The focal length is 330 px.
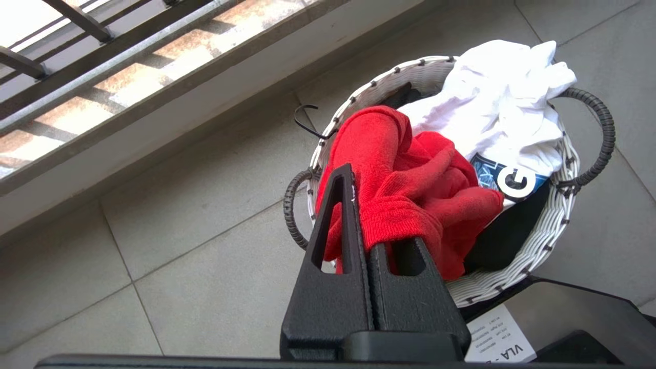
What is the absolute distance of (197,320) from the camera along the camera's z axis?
0.82m

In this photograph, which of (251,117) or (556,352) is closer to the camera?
(556,352)

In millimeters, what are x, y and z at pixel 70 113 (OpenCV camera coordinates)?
(-468, -136, 606)

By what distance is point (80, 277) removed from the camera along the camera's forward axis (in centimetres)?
85.0

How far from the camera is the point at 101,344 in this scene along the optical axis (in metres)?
0.83

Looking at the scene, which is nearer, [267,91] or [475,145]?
[475,145]

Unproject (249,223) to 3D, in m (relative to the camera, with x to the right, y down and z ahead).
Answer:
(-0.193, 0.088, 0.836)

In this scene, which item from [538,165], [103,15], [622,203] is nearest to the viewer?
[538,165]

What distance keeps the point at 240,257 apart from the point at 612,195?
0.89m

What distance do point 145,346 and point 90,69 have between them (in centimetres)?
63.3

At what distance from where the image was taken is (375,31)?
737 millimetres

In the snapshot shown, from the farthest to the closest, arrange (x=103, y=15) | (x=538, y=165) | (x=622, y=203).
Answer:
(x=622, y=203) > (x=103, y=15) > (x=538, y=165)

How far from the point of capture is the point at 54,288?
0.85 m

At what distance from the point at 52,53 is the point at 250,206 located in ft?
1.56

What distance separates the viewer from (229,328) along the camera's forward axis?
80.9cm

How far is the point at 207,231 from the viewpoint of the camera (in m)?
0.84

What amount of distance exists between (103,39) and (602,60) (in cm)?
105.3

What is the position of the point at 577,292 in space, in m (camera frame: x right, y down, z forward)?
(0.399, 0.167, 0.524)

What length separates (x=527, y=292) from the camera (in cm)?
52.6

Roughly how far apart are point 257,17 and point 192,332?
72.5cm

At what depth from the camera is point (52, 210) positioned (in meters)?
0.79

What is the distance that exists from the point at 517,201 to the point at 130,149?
731 millimetres

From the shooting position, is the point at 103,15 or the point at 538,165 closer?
the point at 538,165
